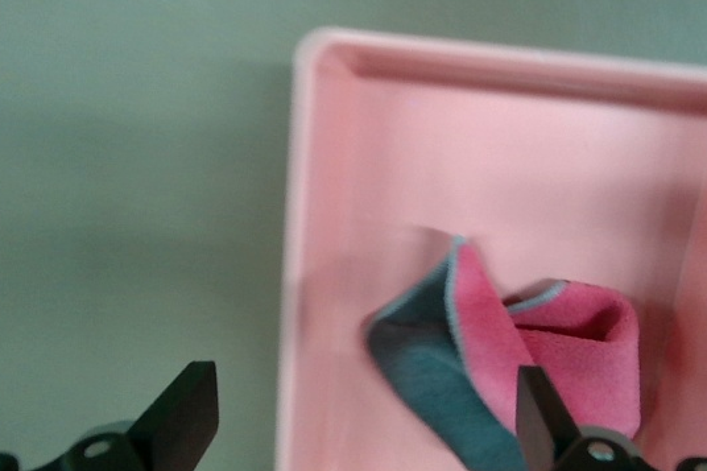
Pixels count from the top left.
1. I'm trying to aim at the pink bin located at (664, 182) — tell me the sideways and up/down shift.
right: 17.2 centimeters, up: 4.7 centimeters
2. Along the tool's pointing axis, how far past the tip is the pink bin located at (664, 182)?
15.5 centimeters
